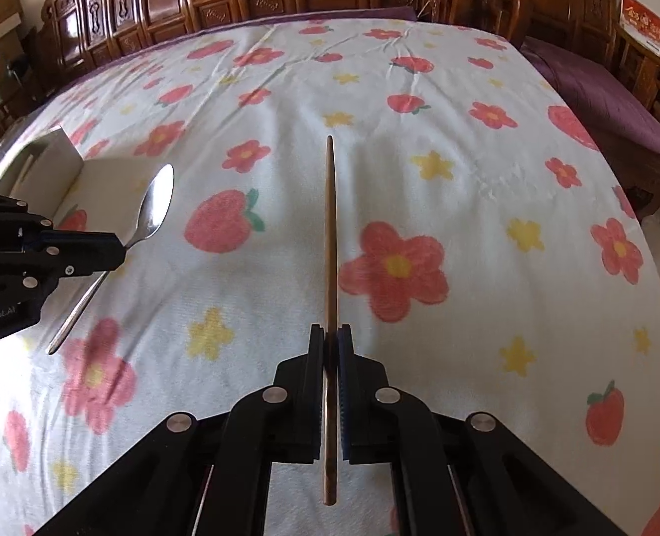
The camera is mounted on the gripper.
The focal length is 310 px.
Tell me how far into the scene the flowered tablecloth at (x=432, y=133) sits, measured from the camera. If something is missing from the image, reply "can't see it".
Looks like 8.1 inches.

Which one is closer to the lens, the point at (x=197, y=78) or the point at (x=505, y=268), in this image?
The point at (x=505, y=268) is closer.

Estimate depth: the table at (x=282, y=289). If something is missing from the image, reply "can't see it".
Its depth is about 6.0 inches.

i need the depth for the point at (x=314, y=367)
Approximately 3.4 inches.

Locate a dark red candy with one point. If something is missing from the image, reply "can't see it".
can't see it

